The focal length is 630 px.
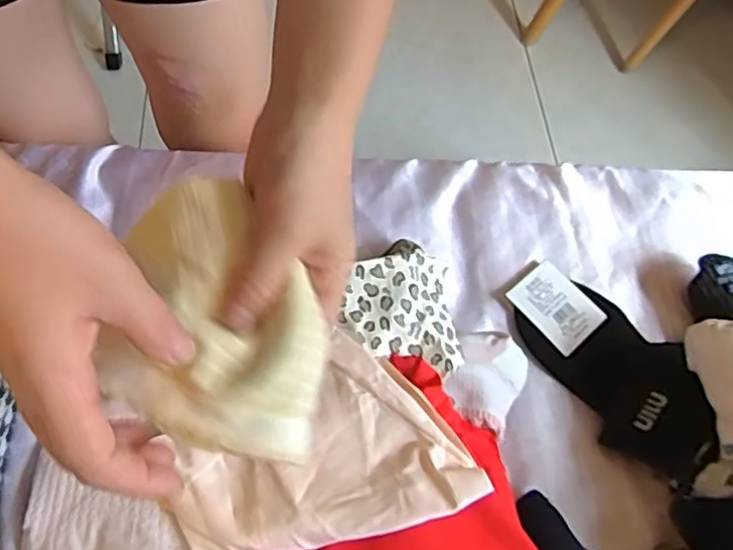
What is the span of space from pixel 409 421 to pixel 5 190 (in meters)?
0.28

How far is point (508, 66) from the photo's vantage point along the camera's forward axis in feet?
4.37

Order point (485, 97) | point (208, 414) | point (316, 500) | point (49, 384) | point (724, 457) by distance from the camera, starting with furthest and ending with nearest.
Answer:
point (485, 97), point (724, 457), point (316, 500), point (208, 414), point (49, 384)

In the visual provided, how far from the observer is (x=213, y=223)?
30.7 centimetres

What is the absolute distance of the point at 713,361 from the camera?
1.497ft

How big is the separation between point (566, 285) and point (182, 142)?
393 mm

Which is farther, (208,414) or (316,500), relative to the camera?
(316,500)

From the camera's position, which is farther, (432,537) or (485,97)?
(485,97)

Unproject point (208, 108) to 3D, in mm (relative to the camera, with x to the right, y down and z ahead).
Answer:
(-155, -164, 583)

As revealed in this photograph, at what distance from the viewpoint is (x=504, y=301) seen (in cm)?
52.2

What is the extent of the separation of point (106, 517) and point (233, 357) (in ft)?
0.59

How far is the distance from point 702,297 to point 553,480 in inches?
7.19

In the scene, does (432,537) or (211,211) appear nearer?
(211,211)

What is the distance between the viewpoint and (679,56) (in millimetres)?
1422

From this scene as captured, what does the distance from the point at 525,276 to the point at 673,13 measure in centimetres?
99.9

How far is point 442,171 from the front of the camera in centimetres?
57.6

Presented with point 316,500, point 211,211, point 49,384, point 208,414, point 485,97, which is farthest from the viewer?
point 485,97

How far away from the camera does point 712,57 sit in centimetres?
142.4

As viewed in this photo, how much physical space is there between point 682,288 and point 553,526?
8.86 inches

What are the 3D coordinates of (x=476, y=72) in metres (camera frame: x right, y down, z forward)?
(0.223, -0.431, 1.326)

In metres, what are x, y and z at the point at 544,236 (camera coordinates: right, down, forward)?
(0.144, -0.036, 0.556)

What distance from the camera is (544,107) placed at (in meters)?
1.36

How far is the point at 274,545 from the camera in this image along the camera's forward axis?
0.38m
